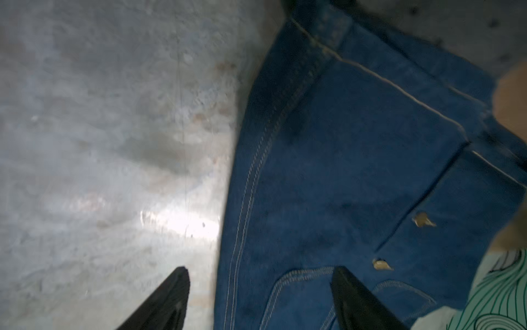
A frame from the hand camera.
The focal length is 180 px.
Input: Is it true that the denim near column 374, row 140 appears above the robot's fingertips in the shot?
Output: Yes.
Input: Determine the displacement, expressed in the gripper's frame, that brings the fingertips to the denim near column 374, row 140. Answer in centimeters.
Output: It's 9.3 cm to the right, 3.7 cm up and 8.1 cm forward in the gripper's frame.
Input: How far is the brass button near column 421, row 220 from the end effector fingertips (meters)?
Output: Looks like 0.219 m.
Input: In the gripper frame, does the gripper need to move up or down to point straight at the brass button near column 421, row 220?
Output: Go down.
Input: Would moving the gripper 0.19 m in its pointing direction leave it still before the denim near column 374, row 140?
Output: No
